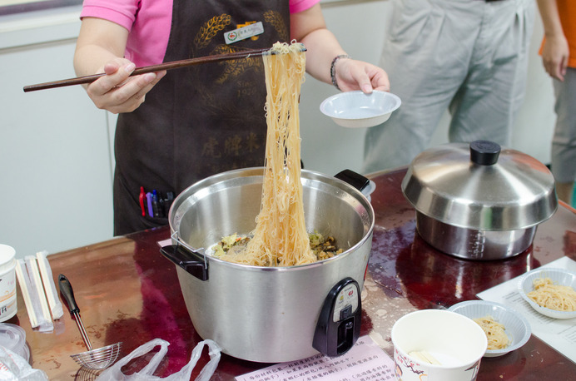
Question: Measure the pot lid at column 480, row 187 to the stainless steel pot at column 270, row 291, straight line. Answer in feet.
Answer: 1.5 ft

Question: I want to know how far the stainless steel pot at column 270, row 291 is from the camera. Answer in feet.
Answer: 3.6 ft

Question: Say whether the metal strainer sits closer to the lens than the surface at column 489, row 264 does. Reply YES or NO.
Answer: YES

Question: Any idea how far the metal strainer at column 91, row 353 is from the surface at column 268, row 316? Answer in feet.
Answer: 0.9 ft

